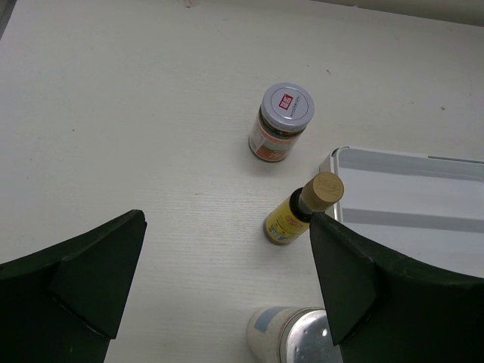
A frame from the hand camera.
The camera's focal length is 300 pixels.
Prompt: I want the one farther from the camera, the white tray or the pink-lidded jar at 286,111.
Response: The white tray.

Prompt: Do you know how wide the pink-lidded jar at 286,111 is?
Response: 0.055m.

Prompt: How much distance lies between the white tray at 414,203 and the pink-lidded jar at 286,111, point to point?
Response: 0.237m.

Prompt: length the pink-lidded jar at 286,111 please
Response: 0.105m.

